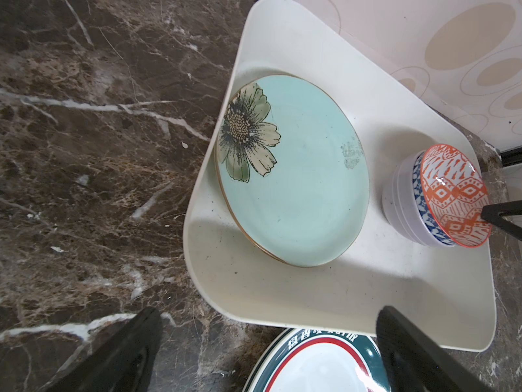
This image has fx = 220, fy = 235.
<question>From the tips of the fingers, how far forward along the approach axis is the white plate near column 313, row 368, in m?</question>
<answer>Roughly 0.061 m.</answer>
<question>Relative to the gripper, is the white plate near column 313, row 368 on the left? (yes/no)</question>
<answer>No.</answer>
